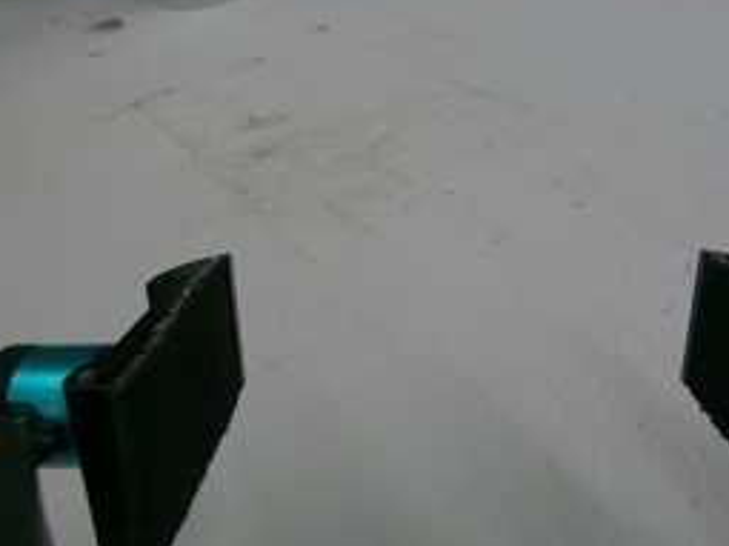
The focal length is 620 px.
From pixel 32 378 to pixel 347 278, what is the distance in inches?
4.83

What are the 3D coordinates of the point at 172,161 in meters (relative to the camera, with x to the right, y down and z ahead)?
(-0.079, -0.046, 0.261)

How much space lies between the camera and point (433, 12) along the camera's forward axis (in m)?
0.359

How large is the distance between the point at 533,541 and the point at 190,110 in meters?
0.247

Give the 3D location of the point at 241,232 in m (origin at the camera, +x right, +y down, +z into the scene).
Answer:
(-0.042, -0.014, 0.217)

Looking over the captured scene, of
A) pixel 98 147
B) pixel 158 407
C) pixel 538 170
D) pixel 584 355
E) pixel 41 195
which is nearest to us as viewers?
pixel 158 407

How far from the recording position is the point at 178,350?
7.9 centimetres

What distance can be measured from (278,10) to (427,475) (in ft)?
1.121

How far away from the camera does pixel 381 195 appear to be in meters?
0.223

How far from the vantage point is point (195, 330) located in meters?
0.085

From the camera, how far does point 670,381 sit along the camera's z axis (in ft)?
0.480

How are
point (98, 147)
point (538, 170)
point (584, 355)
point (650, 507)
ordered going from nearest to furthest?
point (650, 507)
point (584, 355)
point (538, 170)
point (98, 147)

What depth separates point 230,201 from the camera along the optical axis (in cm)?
23.2

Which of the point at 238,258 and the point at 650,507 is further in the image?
the point at 238,258

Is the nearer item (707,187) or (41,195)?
(707,187)

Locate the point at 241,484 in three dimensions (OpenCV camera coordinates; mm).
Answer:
(-27, 48, 142)

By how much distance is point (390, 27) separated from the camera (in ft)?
1.150

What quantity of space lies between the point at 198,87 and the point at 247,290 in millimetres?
165

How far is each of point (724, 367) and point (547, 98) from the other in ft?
0.649

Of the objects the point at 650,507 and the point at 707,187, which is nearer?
the point at 650,507

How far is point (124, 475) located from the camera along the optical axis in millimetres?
66

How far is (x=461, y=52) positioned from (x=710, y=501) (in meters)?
0.247

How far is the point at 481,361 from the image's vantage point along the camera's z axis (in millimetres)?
160
